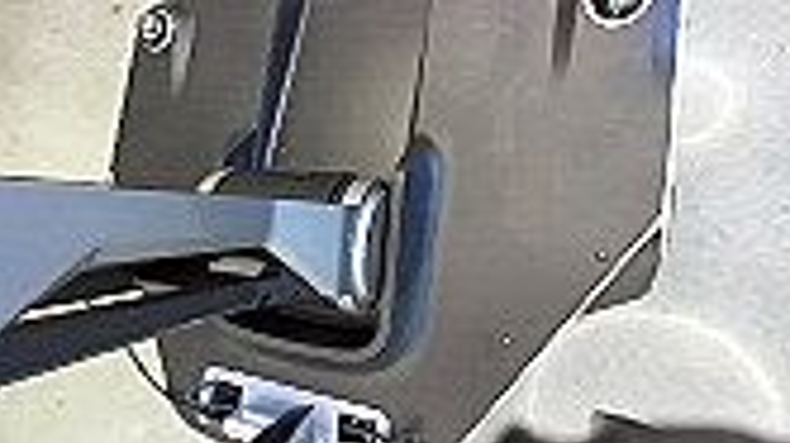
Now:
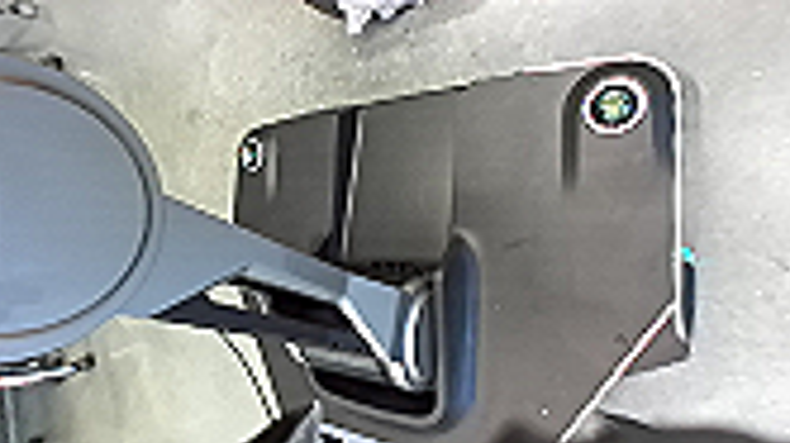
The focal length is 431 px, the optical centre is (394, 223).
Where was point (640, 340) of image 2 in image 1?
[622, 257]
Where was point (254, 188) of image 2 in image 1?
[155, 73]
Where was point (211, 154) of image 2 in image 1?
[97, 60]
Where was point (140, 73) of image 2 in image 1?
out of view
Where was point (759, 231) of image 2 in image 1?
[698, 188]
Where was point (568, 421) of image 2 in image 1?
[536, 349]
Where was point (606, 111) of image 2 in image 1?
[609, 1]
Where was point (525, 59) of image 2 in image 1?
out of view
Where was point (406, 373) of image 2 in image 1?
[348, 288]
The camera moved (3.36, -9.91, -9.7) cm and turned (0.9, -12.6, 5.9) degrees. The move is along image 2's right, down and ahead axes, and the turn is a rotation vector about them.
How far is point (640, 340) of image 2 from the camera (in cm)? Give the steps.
In image 1: (622, 257)
Lens distortion: small
Without the rotation = (622, 257) rotated by (-0.9, 12.6, -5.9) degrees = (765, 237)
Parallax in x = 765 - 640 = 125 px
Pixels from centre = 765 - 394 = 371 px
Depth = (focal length * move right - pixels from centre * move ahead) / parallax = (431 * 3.36 - 371 * (-9.7)) / 125 = (1448.16 - (-3598.7)) / 125 = 5046.86 / 125 = 40.4 cm
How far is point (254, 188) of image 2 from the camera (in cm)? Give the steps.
In image 1: (155, 73)
Lens distortion: small
Without the rotation = (155, 73) rotated by (-0.9, 12.6, -5.9) degrees = (256, 112)
Parallax in y = 112 - 188 = -76 px
Pixels from centre = 112 - 223 = -111 px
Depth = (focal length * move down - pixels from centre * move ahead) / parallax = (431 * (-9.91) - (-111) * (-9.7)) / (-76) = (-4271.21 - 1076.7) / (-76) = -5347.91 / (-76) = 70.4 cm
